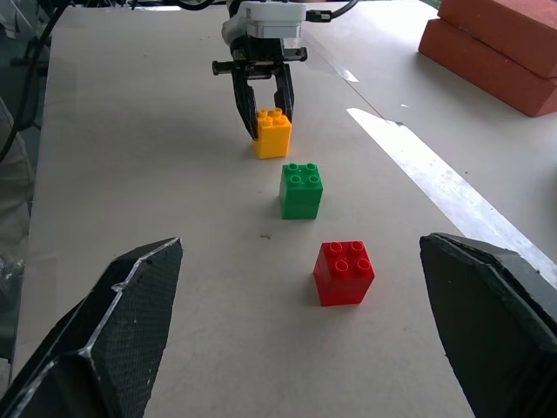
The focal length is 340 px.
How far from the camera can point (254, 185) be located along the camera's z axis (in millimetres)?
326

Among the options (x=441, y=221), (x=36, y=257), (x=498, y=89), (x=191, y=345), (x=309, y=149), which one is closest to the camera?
(x=191, y=345)

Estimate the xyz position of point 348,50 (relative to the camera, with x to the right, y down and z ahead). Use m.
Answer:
(0.123, -0.260, 0.562)

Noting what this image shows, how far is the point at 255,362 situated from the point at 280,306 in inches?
1.68

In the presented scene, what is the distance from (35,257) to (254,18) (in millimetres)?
257

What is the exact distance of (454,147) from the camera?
39.9 cm

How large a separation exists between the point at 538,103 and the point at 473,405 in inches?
21.10

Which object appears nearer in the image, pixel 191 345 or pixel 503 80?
pixel 191 345

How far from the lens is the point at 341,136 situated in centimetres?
39.7

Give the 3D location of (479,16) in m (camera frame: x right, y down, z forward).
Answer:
(0.304, -0.284, 0.498)

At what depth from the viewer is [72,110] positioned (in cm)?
38.4

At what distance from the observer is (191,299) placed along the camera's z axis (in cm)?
23.8

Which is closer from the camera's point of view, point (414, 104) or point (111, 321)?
point (111, 321)

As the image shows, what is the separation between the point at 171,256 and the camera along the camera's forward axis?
0.092 meters

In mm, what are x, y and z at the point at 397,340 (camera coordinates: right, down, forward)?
(83, 88, 228)

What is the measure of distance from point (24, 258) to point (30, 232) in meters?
0.024

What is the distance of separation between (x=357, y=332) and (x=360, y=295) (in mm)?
25

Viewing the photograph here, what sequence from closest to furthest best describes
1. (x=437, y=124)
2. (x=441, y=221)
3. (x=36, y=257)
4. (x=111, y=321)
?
1. (x=111, y=321)
2. (x=36, y=257)
3. (x=441, y=221)
4. (x=437, y=124)

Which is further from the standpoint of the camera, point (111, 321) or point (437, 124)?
point (437, 124)

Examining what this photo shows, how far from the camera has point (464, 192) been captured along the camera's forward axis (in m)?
0.347

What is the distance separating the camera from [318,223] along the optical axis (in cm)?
30.0

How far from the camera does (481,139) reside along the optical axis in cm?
41.6

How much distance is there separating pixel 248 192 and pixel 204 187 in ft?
0.135
